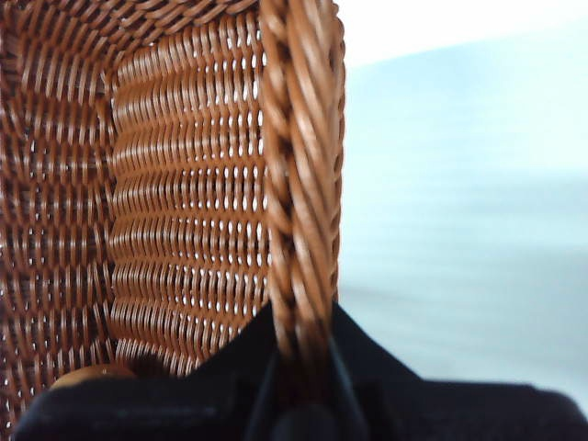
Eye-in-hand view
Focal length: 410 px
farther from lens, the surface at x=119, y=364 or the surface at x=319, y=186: surface at x=119, y=364
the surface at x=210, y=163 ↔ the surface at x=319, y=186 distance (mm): 110
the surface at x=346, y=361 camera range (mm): 86
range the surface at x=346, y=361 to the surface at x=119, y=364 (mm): 187
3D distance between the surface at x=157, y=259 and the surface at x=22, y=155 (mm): 89
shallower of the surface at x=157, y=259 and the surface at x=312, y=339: surface at x=312, y=339
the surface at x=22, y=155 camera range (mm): 215
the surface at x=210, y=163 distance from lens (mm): 191
